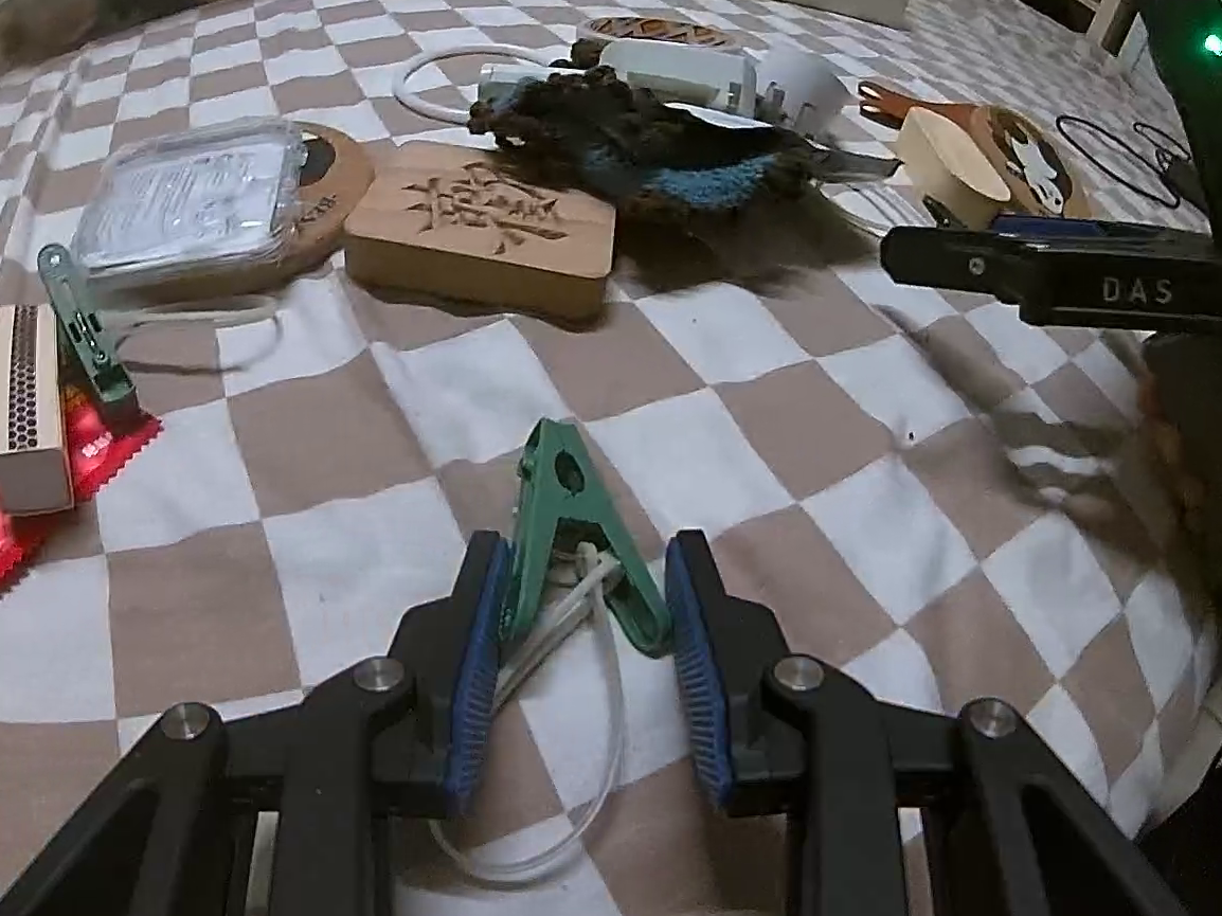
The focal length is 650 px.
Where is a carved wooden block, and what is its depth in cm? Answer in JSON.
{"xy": [484, 233], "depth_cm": 17.4}
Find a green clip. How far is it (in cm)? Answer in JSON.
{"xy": [563, 508], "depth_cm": 12.4}
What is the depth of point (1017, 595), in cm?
13.2
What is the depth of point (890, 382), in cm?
18.0
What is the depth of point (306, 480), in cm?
13.2
